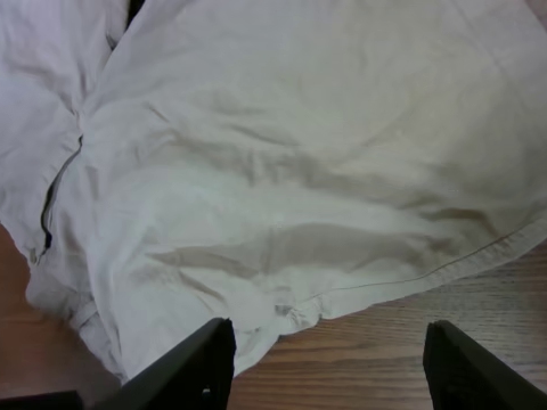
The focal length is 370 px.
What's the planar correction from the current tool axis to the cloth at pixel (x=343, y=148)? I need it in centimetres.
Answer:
right 0.9 cm / up 0.2 cm
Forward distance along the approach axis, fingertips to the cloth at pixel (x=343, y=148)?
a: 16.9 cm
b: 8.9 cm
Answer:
a
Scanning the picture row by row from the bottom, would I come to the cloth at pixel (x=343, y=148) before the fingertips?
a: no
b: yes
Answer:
a
